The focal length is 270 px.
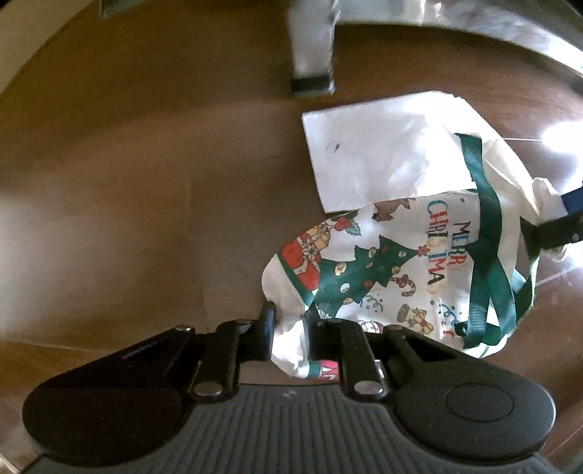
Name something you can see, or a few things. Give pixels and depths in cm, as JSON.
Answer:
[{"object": "wooden floor", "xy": [126, 189], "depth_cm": 22.2}]

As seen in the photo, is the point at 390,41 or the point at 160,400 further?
the point at 390,41

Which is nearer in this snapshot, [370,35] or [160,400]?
[160,400]

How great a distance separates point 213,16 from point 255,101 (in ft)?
0.439

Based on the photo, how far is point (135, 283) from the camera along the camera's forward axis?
0.714ft

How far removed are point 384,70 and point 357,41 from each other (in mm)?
41

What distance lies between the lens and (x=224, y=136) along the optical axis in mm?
215

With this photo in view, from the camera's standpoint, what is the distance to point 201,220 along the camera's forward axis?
21.4 centimetres

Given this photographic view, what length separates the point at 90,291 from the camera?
0.734 ft

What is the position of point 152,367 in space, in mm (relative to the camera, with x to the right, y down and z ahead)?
(-38, 35, 63)

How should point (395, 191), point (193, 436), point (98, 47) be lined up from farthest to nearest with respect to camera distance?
point (98, 47)
point (395, 191)
point (193, 436)

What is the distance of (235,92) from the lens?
0.216 m

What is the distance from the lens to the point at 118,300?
0.219 metres

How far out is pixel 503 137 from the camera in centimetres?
18.8

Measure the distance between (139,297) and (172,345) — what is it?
0.173m

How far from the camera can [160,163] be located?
0.721 feet

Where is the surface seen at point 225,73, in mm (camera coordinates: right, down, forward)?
(-59, -159, 217)

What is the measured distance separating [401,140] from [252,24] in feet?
0.623
